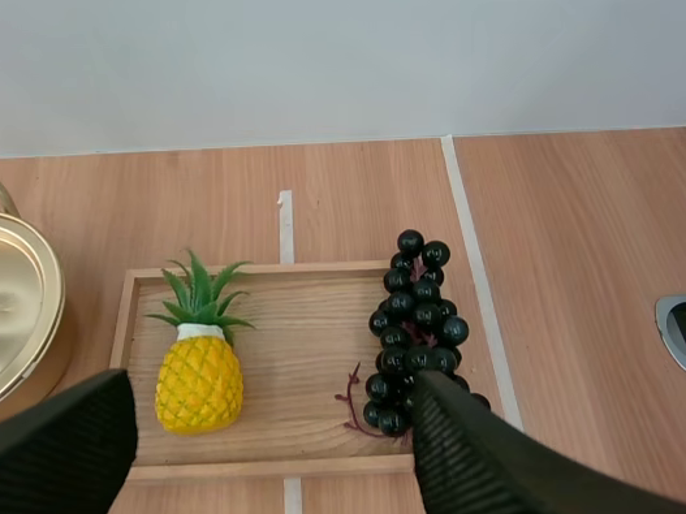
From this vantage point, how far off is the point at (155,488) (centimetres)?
It's about 34.7 centimetres away.
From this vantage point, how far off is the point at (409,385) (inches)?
Roughly 13.3 inches.
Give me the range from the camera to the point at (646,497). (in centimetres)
6.3 centimetres, roughly.
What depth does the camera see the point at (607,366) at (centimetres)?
Roughly 39.7 centimetres.
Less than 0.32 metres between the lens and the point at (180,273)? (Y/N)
N
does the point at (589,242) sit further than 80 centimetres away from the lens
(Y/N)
N
